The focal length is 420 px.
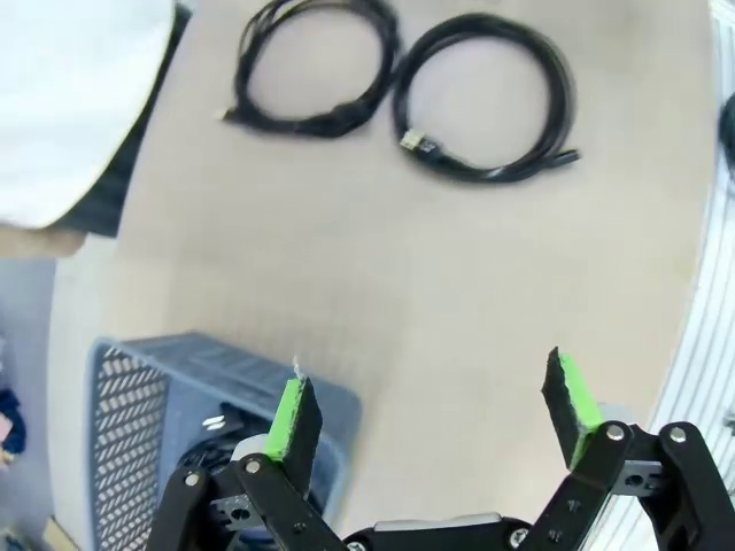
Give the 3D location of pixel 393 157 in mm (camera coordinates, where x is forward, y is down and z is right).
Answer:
(362, -111, 22)

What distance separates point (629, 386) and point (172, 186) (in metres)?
0.501

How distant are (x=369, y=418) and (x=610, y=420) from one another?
0.302 metres

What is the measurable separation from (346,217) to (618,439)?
31.3cm

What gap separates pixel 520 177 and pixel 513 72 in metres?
0.106

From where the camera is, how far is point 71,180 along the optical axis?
36.3 cm

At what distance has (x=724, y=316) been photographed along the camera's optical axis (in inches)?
17.21

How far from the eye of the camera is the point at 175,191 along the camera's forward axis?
1.304 feet

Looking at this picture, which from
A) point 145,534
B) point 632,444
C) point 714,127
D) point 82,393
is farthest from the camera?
point 82,393

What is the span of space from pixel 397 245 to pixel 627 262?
0.706 feet

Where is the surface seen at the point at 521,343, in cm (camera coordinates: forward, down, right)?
(35.0, 5.5, 13.6)

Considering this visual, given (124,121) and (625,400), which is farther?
(124,121)

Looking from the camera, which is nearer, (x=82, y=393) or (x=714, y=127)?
(x=714, y=127)

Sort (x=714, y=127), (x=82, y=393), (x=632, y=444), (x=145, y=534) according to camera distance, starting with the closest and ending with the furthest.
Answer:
(x=632, y=444) < (x=714, y=127) < (x=145, y=534) < (x=82, y=393)

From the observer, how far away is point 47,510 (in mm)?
1639

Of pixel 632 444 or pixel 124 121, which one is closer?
pixel 632 444

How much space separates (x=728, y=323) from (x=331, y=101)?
1.980 feet

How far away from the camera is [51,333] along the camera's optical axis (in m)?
1.529

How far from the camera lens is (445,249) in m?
0.358

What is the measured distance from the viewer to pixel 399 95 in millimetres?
349

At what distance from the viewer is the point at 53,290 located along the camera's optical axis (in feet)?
4.958

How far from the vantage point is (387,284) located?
367 millimetres

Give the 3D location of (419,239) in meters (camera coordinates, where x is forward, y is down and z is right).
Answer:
(0.361, -0.037, 0.044)
